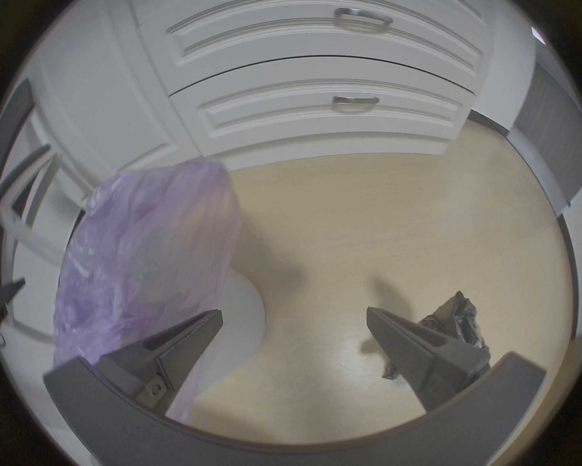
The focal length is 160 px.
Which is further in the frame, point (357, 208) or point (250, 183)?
point (250, 183)

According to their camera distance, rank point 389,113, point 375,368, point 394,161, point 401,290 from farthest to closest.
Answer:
point 394,161 > point 389,113 > point 401,290 > point 375,368

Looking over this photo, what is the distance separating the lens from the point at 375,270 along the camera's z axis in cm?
27.4

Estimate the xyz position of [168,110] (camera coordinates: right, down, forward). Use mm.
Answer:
(-274, -275, 238)

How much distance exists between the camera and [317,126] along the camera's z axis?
0.34m

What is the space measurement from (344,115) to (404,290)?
40.1cm

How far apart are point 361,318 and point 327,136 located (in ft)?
1.38

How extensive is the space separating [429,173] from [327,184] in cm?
34.3

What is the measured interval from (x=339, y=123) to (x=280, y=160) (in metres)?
0.19

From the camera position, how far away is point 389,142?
0.38 meters

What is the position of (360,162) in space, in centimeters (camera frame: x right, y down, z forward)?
(19.8, -20.3, 40.6)

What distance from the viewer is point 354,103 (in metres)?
0.28

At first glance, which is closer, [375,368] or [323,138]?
[375,368]

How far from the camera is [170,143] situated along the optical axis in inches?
12.25

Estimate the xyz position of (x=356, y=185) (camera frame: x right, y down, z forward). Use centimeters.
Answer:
(16.5, -12.2, 37.0)

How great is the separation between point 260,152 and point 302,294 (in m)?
0.37

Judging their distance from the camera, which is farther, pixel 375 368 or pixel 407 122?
pixel 407 122

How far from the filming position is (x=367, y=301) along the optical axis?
0.25 m

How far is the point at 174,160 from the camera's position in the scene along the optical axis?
1.177ft

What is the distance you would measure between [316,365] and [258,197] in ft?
1.24

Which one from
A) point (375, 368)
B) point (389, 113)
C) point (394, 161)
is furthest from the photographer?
point (394, 161)

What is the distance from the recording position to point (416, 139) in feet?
1.16

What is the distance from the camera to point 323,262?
294 mm
